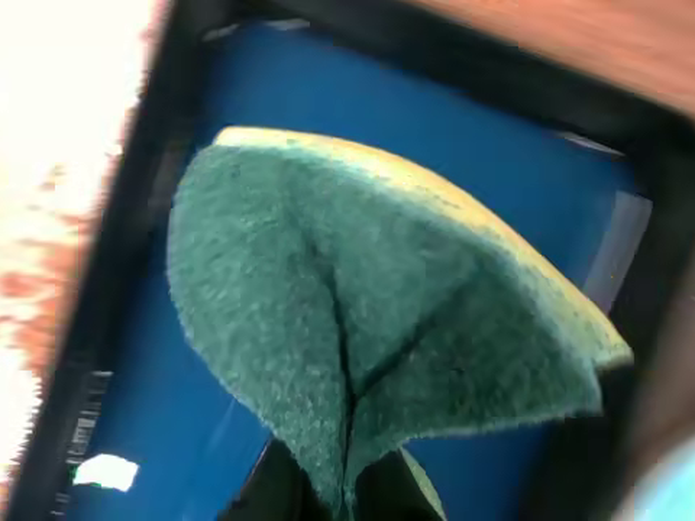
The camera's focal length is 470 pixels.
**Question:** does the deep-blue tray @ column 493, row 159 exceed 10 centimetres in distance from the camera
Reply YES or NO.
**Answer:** YES

